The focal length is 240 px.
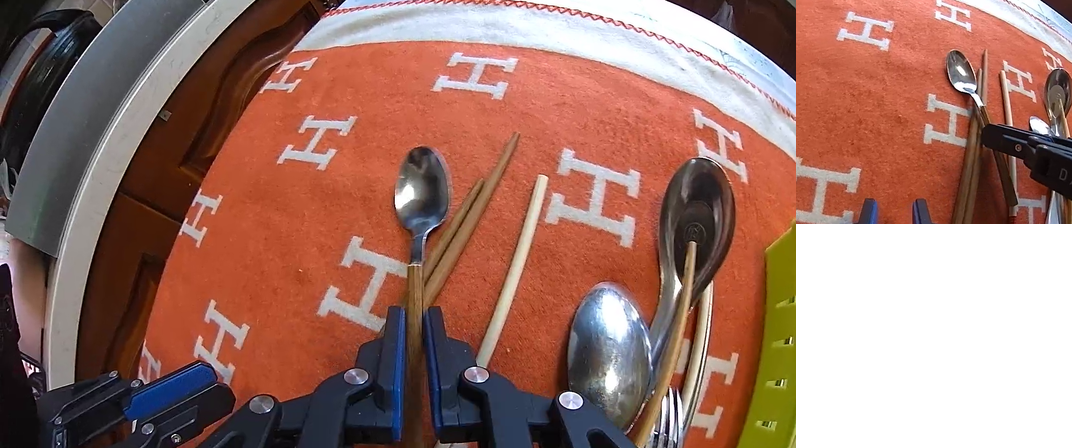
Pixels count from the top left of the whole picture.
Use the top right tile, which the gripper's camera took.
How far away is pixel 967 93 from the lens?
21.8cm

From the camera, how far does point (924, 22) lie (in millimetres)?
245

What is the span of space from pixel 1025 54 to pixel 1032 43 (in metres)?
0.044

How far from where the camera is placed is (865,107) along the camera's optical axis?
0.171 m

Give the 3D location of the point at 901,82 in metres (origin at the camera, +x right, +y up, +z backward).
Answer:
(-0.026, 0.024, -0.194)

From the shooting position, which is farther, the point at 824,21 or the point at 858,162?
the point at 824,21

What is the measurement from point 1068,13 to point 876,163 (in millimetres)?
1124

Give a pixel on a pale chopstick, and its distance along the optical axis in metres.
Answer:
(1007,113), 0.227 metres

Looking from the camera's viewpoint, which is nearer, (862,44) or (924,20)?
(862,44)

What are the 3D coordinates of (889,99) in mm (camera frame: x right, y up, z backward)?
(-34, 10, -183)

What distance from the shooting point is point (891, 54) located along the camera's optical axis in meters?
0.204

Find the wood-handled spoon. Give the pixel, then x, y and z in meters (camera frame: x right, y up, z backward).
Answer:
(961,76), at (0.026, 0.033, -0.223)

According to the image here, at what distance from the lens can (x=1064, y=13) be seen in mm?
921

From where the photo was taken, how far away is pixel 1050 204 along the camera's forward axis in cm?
19.8

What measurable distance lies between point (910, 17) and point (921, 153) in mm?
146

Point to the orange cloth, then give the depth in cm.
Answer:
(824,109), 15.6 cm

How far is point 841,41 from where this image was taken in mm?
189

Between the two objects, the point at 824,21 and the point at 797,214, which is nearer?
the point at 797,214

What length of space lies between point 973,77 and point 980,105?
0.033 meters

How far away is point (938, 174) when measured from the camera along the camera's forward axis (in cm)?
17.1
